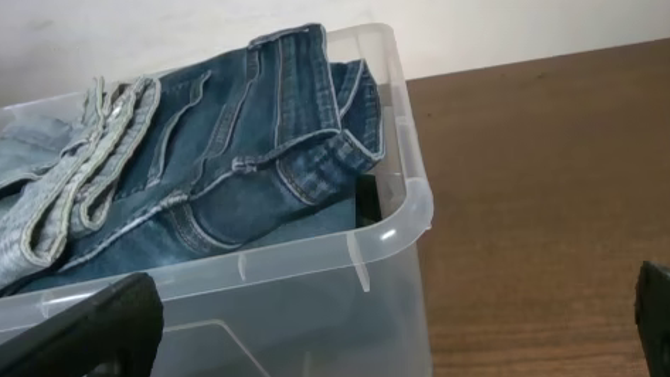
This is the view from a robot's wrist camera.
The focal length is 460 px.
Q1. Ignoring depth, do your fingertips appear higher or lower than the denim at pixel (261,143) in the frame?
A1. lower

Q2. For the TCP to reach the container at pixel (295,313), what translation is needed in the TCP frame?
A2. left 4.1 centimetres / down 10.2 centimetres / forward 9.2 centimetres

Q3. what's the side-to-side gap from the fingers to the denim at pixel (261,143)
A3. left 6.9 centimetres

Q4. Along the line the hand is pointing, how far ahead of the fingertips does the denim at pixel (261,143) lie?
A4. approximately 16.5 centimetres

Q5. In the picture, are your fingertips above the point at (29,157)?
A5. no

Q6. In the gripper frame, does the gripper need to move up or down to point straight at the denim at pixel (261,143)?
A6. down

